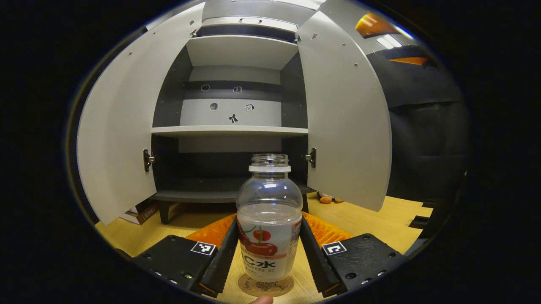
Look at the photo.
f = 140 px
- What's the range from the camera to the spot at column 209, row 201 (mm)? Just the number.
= 317
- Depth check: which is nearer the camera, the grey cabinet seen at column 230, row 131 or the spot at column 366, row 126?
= spot at column 366, row 126
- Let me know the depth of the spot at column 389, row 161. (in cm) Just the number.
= 17.2
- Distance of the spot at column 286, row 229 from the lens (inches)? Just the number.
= 3.7
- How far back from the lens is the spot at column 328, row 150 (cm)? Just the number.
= 33.1
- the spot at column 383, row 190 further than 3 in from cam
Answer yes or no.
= Yes.
